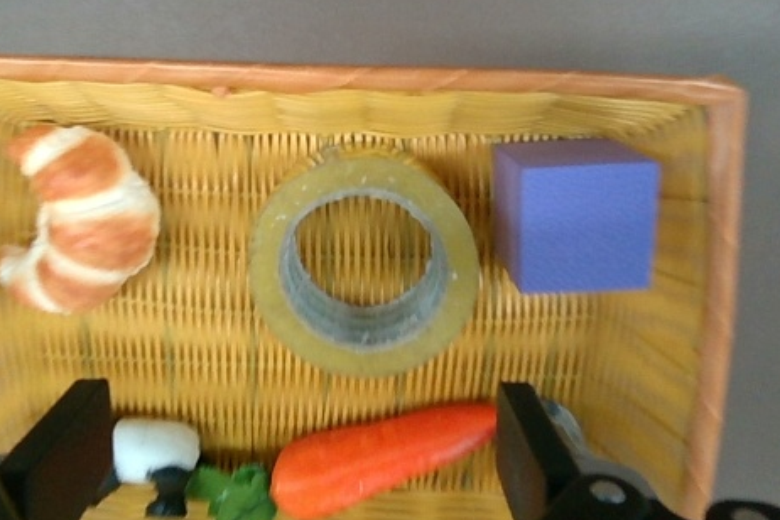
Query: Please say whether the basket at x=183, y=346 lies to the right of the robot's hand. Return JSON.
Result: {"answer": false}
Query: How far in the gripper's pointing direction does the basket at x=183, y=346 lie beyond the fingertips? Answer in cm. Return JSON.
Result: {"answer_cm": 21.0}
